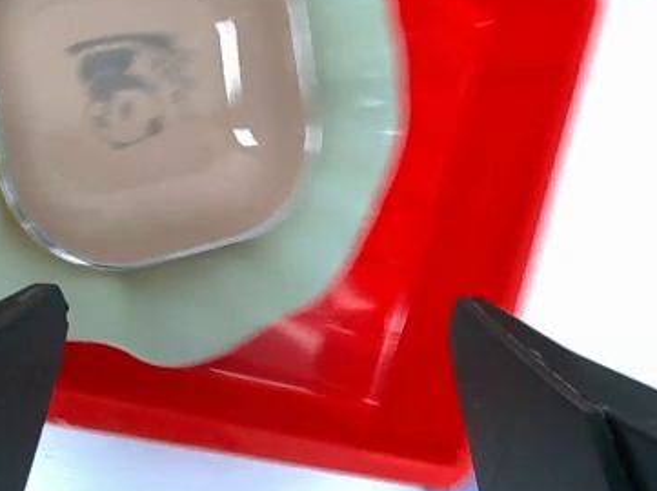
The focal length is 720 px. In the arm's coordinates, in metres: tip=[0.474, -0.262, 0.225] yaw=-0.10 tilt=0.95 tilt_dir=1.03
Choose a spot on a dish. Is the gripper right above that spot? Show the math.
Dish: at (139, 37)
Where the gripper would land: (64, 247)
Gap right in the picture: about 0.035 m
Gap up in the picture: about 0.089 m
Picture right, in the arm's axes = (cos(yaw), sin(yaw)) = (cos(-0.10), sin(-0.10)) = (0.995, -0.100)
Picture up, in the arm's axes = (-sin(yaw), cos(yaw)) = (0.100, 0.995)
Move = gap right * picture right + gap up * picture up = 0.035 * (0.995, -0.100) + 0.089 * (0.100, 0.995) = (0.044, 0.085) m
New position = tip + move = (0.474, -0.262) + (0.044, 0.085) = (0.518, -0.177) m
Length of the move = sqrt(0.044^2 + 0.085^2) = 0.096 m
Lined up (within 0.02 m)? 0.096 >= 0.02, so no
